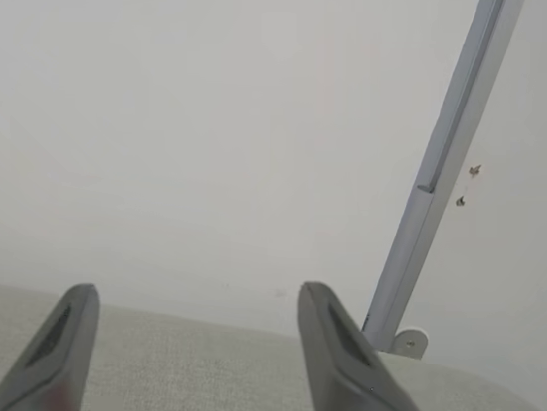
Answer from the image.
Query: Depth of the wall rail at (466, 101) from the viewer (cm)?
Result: Depth: 54.7 cm.
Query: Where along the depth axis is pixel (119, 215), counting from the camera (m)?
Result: Maybe 0.529 m.
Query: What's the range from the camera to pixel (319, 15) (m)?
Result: It's 0.486 m away.
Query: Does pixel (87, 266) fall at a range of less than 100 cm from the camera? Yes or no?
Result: yes
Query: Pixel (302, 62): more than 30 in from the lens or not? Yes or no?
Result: no
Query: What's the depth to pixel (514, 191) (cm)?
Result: 62.0 cm or so.
